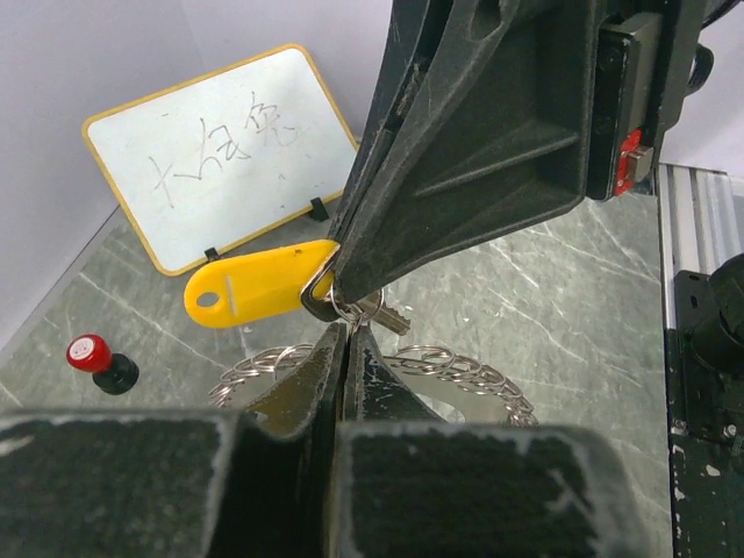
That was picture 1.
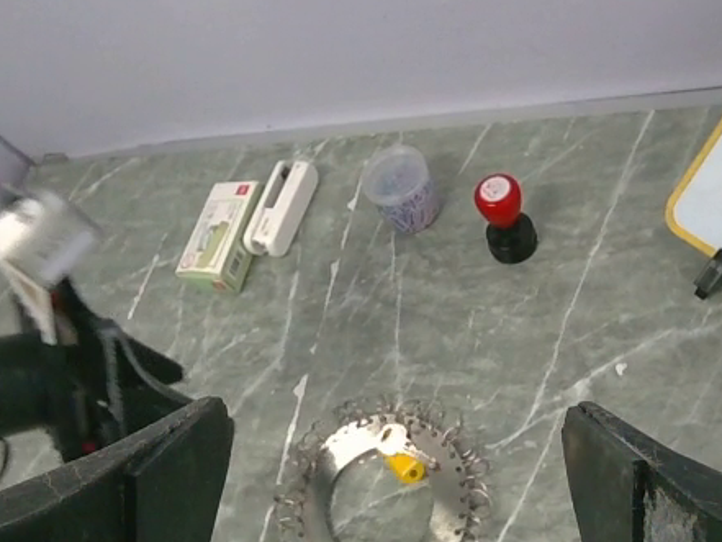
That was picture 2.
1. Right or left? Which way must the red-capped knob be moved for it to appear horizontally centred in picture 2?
left
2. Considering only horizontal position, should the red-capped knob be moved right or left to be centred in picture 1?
right
